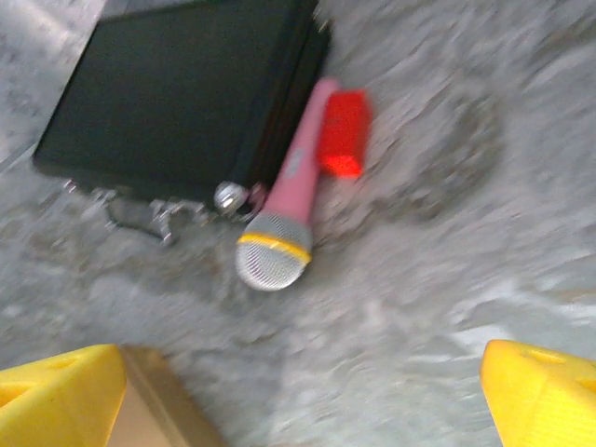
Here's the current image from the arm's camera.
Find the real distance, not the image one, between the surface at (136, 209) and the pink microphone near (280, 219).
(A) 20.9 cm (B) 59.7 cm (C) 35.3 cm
A
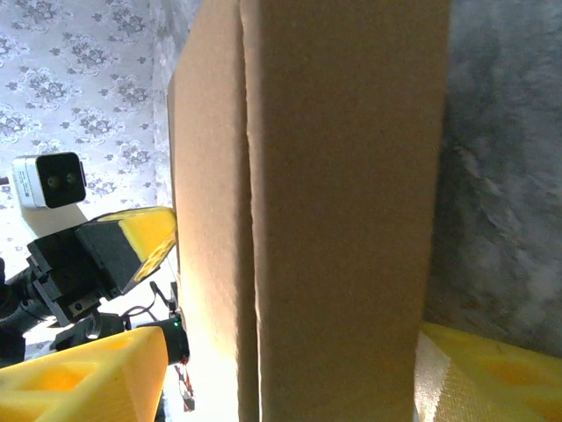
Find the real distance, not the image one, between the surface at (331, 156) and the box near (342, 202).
0.8 cm
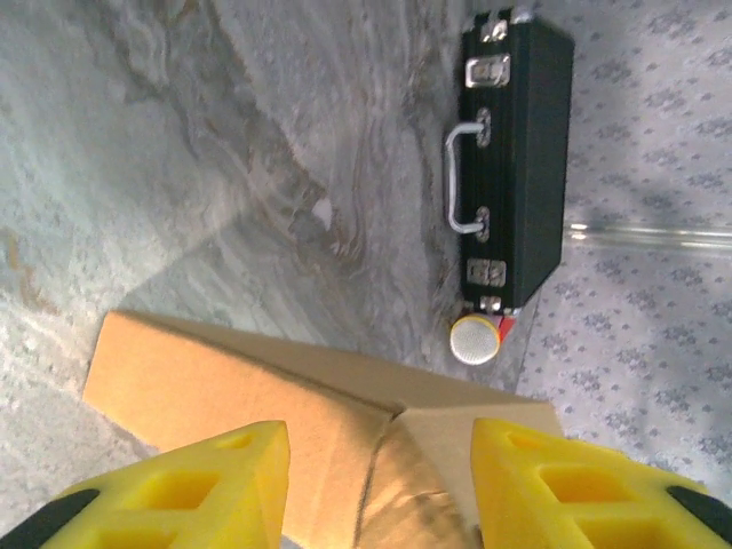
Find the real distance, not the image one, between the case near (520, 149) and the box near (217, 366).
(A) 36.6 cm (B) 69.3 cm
A
